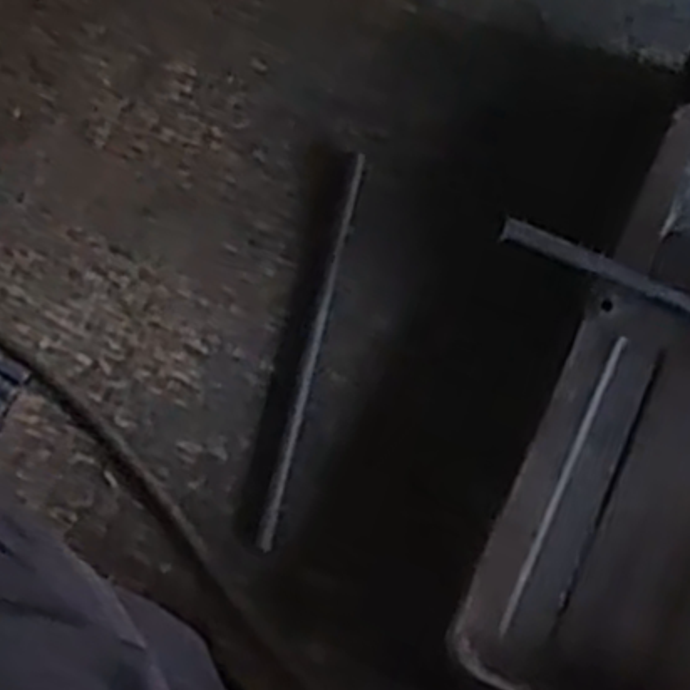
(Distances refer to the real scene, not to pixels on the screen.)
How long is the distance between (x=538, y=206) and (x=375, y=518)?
215mm

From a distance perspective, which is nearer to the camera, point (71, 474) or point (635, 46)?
point (71, 474)

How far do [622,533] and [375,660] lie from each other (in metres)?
0.15

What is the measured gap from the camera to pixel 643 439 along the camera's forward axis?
0.67m

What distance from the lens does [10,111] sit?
847mm

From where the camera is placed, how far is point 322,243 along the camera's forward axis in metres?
0.80

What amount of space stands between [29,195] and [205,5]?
0.19m

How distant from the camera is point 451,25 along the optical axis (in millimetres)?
870

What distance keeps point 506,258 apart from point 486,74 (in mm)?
172

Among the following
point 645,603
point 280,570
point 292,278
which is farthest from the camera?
point 292,278

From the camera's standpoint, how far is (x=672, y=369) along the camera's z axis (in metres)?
0.68

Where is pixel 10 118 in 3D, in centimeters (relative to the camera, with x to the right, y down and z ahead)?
(-22.9, -15.6, 84.6)

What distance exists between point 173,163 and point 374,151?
135mm

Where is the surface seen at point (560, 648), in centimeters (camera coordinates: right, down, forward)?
(10.9, 15.3, 63.0)

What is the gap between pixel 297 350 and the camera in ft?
2.53

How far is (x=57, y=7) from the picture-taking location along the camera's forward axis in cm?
88.3

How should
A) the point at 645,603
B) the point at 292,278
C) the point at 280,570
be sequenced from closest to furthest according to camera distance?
the point at 645,603
the point at 280,570
the point at 292,278

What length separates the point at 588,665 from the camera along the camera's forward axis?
2.047 ft

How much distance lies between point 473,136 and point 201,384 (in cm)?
24.1

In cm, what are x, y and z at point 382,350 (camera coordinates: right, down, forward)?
(2.3, 0.3, 75.7)

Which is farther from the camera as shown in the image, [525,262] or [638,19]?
[638,19]

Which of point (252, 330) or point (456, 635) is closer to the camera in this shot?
point (456, 635)

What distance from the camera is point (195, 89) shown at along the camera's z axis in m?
0.85
